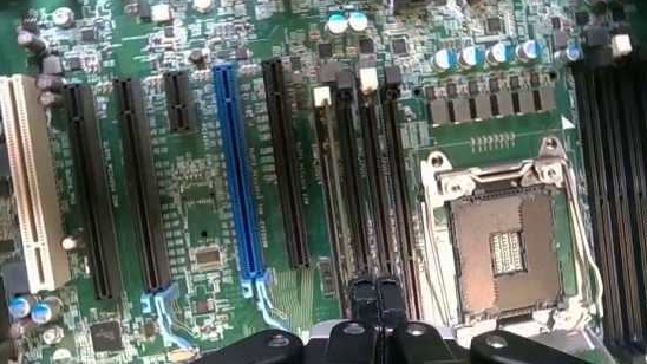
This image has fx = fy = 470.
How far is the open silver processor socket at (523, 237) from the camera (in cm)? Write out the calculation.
Physical size: about 7.7 cm
Edges: (425, 250), (586, 229)
Size in pixels = sqrt((586 - 425)^2 + (250 - 229)^2) = 162 px
Distance = focal length * physical size / size in pixels = 470 * 7.7 / 162 = 22.3 cm
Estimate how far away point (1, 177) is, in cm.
19.2
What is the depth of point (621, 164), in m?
0.22
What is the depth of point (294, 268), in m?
0.20
